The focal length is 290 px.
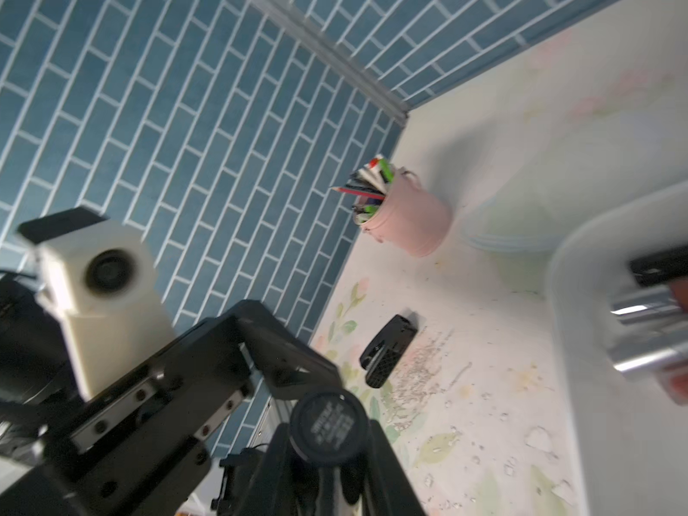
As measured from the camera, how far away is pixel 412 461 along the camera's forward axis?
1.120ft

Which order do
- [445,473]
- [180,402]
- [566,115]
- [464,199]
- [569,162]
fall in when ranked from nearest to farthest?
[180,402]
[445,473]
[569,162]
[566,115]
[464,199]

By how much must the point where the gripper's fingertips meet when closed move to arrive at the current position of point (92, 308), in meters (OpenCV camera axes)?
(-0.096, -0.034, 0.017)

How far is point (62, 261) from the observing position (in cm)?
10.1

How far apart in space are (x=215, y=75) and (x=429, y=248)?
1.832ft

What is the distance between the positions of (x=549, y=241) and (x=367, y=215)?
0.693 ft

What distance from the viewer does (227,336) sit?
0.556ft

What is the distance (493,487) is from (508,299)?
0.555ft

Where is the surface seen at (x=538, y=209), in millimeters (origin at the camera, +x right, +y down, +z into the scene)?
(216, -50, 346)

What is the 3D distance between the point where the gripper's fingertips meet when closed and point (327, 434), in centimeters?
2.5

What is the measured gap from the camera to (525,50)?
46.9 centimetres

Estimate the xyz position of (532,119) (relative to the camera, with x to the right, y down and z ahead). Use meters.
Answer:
(0.242, -0.166, 0.403)

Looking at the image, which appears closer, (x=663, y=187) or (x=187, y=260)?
(x=663, y=187)

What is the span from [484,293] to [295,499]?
33.2 centimetres

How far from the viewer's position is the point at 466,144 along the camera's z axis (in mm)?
492

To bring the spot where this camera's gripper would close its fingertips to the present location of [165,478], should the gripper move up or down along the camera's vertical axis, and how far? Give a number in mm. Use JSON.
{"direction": "down", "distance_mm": 48}

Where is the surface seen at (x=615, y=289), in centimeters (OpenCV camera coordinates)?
(21.8, 2.4, 25.3)

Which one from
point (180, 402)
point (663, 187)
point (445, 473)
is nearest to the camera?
point (180, 402)

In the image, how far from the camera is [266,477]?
0.066 m

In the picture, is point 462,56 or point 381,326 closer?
point 381,326

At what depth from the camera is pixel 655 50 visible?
315mm

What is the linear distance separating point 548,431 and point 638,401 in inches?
2.55

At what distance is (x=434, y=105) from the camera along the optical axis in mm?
622

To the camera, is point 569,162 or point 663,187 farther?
point 569,162

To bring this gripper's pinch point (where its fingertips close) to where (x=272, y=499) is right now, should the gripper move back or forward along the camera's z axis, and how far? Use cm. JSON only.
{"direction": "back", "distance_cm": 3.3}

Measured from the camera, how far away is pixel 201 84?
60.0 cm

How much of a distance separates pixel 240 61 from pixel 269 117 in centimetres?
11.9
